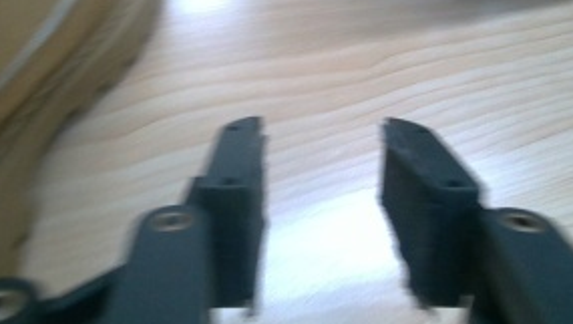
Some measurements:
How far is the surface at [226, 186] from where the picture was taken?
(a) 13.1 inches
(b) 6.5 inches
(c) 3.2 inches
c
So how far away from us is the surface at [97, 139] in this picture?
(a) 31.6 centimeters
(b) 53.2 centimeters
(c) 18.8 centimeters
c
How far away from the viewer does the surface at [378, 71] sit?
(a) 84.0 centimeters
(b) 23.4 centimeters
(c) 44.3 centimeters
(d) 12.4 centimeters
b
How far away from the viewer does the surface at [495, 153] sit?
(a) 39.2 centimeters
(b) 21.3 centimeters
b
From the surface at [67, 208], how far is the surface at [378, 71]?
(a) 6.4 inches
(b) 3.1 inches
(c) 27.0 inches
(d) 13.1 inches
a
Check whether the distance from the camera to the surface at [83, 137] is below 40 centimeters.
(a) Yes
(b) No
a
